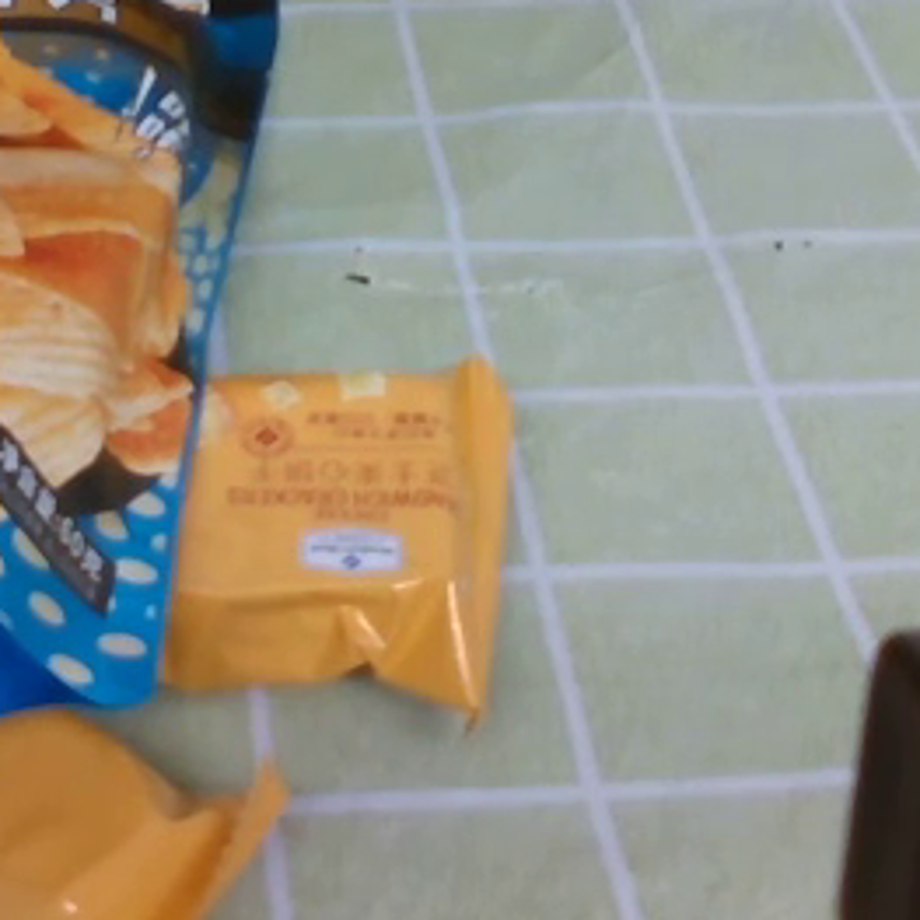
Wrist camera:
Could a parallel gripper set to 25 millimeters close around the orange packet at (344, 501)? Reply YES or NO.
NO

Depth of the orange packet at (344, 501) from the viewer?
about 324 millimeters

